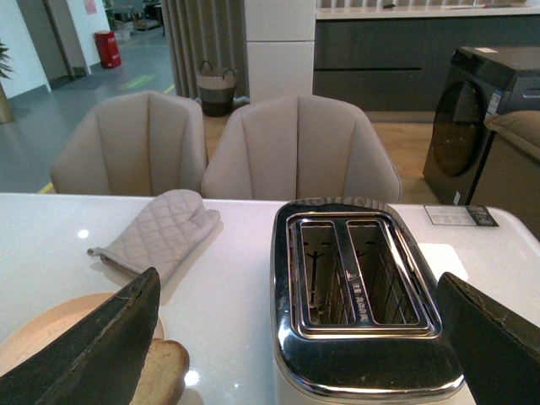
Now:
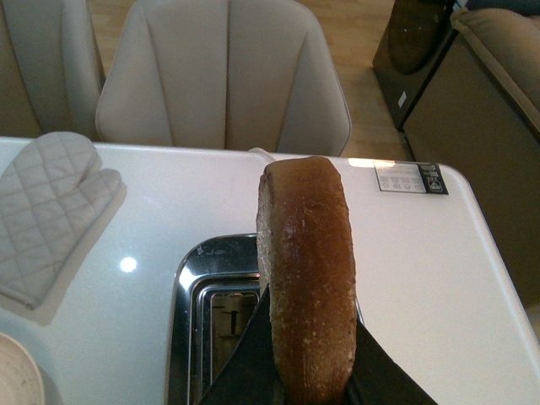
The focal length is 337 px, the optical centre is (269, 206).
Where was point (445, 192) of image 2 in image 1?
[496, 225]
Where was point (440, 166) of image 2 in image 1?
[488, 208]
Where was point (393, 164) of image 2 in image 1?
[443, 207]
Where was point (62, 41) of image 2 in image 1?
[183, 140]
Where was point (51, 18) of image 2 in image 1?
[178, 126]
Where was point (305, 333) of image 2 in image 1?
on the gripper
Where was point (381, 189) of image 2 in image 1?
[433, 223]
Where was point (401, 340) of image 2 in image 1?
hidden
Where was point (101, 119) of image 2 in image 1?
[206, 184]
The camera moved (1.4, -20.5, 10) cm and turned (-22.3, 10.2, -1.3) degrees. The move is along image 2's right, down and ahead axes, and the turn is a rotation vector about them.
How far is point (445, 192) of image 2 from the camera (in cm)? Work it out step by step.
In image 1: (496, 225)
Lens distortion: small
Without the rotation = (496, 225) rotated by (22.3, -10.2, 1.3) degrees = (427, 98)
Parallax in y = 98 − 192 = -94 px
Pixels from centre = 98 − 206 = -108 px
Depth = (focal length × move down − pixels from centre × move ahead) ÷ parallax = (337 × (-20.5) − (-108) × 10) ÷ (-94) = (-6908.5 − (-1080)) ÷ (-94) = -5828.5 ÷ (-94) = 62.0 cm
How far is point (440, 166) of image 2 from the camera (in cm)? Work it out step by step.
In image 1: (488, 208)
Lens distortion: small
Without the rotation = (488, 208) rotated by (22.3, -10.2, 1.3) degrees = (424, 81)
Parallax in y = 81 − 166 = -85 px
Pixels from centre = 81 − 206 = -125 px
Depth = (focal length × move down − pixels from centre × move ahead) ÷ parallax = (337 × (-20.5) − (-125) × 10) ÷ (-85) = (-6908.5 − (-1250)) ÷ (-85) = -5658.5 ÷ (-85) = 66.6 cm
